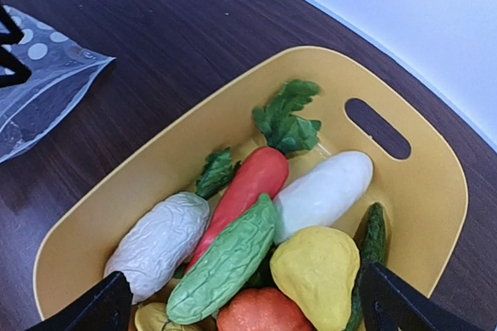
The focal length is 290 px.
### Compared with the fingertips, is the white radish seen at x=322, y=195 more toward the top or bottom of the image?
top

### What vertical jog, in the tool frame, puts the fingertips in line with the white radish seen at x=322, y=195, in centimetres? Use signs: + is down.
5.7

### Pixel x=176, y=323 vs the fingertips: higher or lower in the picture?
lower

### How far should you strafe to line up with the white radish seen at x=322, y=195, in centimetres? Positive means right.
6.8

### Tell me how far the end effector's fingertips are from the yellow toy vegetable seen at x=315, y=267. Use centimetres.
10.9

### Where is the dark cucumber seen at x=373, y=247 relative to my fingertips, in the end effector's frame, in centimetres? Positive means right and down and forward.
11.9, 10.2, 10.6

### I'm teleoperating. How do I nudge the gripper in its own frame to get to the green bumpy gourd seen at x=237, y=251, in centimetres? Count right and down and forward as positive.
-0.4, 7.4, 8.5

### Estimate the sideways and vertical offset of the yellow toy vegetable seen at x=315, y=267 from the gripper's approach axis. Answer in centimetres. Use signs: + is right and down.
5.0, 7.1

